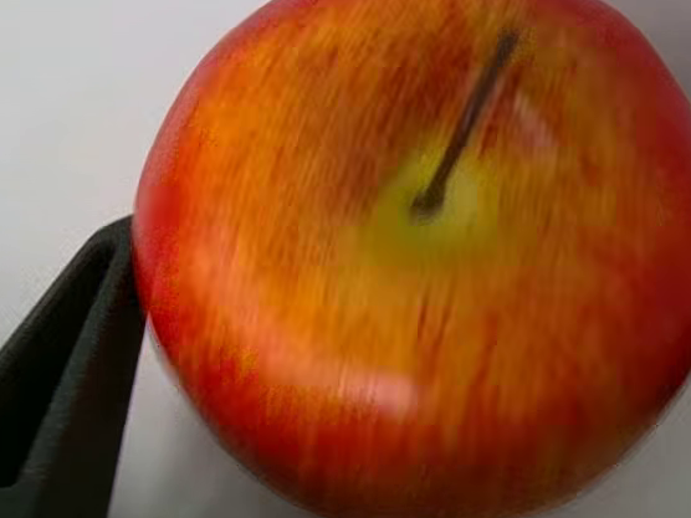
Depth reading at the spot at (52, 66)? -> ~18.5cm
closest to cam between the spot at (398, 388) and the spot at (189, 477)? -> the spot at (398, 388)
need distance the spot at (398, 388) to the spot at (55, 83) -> ~13.1cm
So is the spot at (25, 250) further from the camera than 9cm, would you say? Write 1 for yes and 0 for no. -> 1
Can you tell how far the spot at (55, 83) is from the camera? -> ~18.2cm
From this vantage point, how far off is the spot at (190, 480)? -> ~14.7cm
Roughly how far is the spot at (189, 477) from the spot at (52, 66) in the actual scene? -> ~10.0cm
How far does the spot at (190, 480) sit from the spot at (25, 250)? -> ~5.8cm
